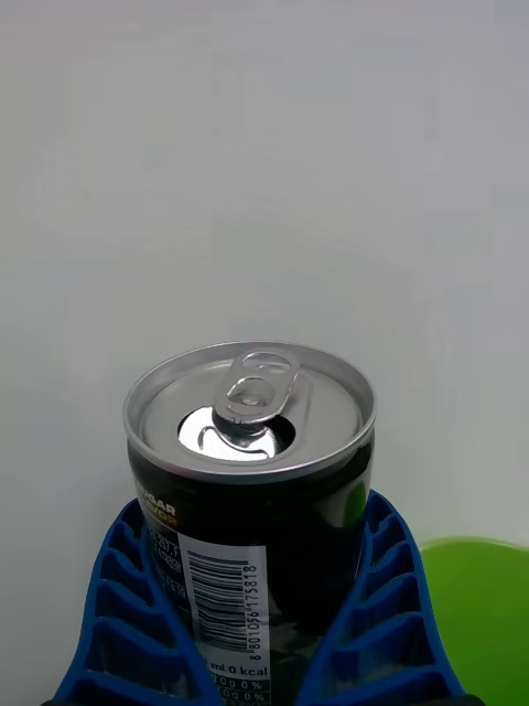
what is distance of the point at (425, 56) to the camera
That's 8.8 in.
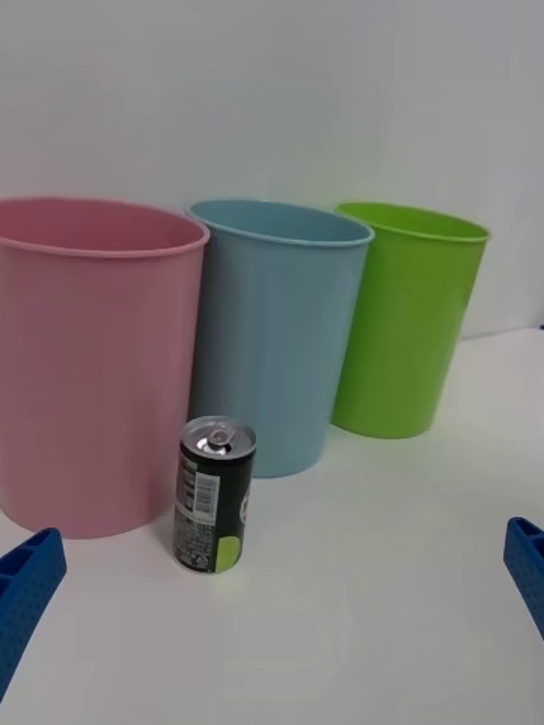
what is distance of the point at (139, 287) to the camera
That's 14.8 in.
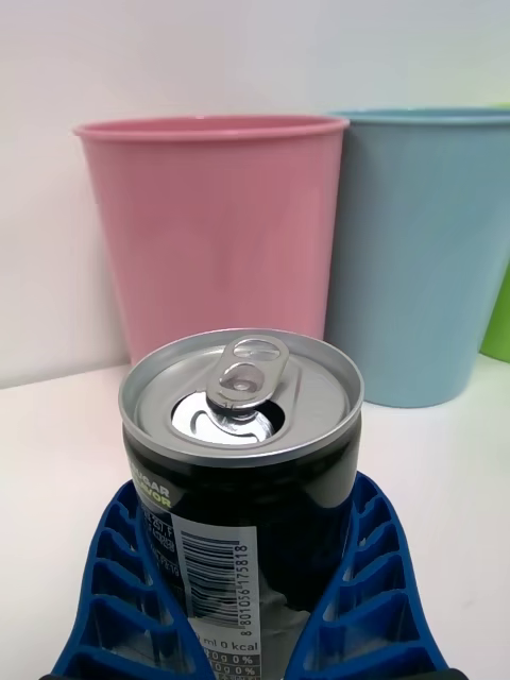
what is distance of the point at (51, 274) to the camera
That's 14.5 in.
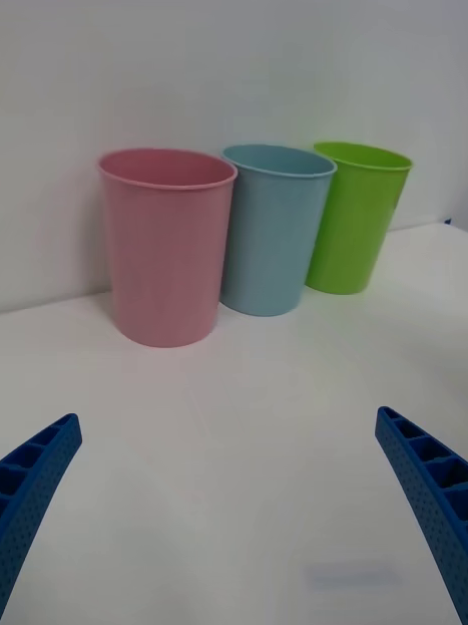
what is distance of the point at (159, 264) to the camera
That's 18.2 in.
